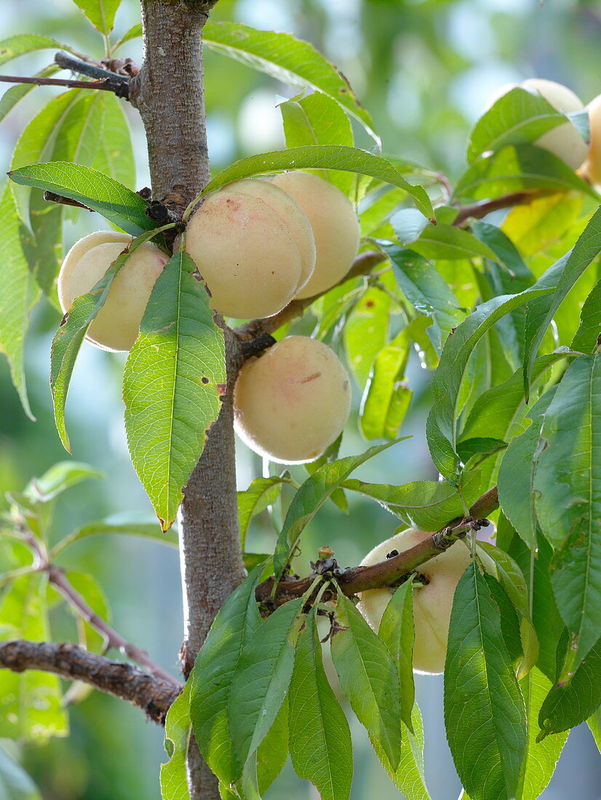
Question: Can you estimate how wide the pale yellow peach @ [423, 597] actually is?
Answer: about 61 mm

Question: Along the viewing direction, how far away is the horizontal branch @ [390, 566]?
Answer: about 560 mm

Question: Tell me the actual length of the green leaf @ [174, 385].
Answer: about 112 mm

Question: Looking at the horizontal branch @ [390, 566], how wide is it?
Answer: about 11 mm

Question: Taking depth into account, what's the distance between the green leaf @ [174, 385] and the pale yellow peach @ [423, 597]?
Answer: about 153 mm

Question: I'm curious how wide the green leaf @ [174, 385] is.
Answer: about 40 mm

